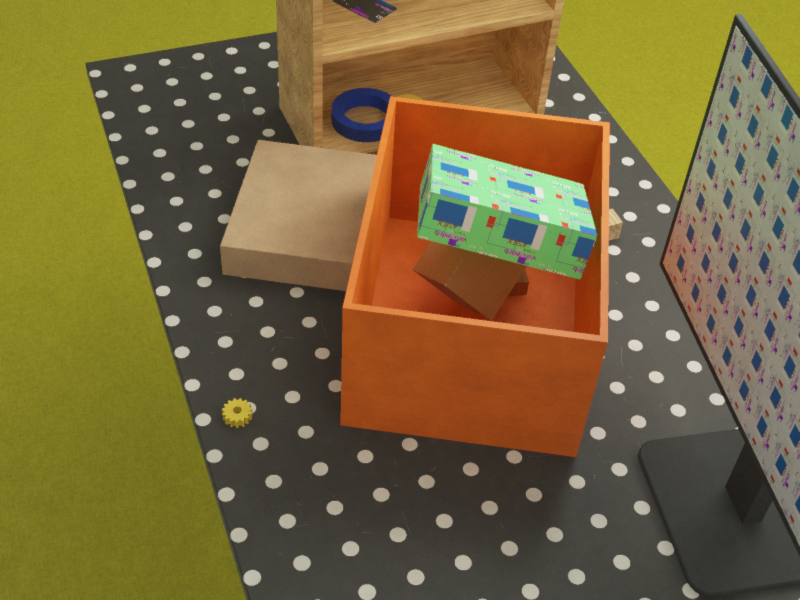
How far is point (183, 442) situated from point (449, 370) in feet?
3.84

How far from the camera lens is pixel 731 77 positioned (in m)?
1.26

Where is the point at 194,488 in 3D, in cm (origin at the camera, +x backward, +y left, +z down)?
(-230.4, 41.4, 38.0)

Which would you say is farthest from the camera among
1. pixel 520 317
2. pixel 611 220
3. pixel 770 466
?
pixel 611 220

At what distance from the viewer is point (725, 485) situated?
1406 mm

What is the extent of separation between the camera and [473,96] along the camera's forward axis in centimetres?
191.7

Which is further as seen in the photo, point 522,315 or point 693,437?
point 522,315

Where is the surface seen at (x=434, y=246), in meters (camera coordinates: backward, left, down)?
(-1.538, -0.046, -0.072)

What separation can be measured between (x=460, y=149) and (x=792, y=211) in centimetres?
56.0

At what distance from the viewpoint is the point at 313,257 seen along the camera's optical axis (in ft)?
5.17

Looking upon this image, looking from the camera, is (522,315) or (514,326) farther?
(522,315)

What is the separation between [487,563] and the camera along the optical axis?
4.360 ft

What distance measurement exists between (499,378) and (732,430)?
1.114 feet

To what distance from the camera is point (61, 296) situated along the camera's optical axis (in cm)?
264.3

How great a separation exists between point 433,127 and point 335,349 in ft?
1.10

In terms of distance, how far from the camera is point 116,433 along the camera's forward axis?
2.39 m

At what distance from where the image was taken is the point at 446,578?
1313 millimetres
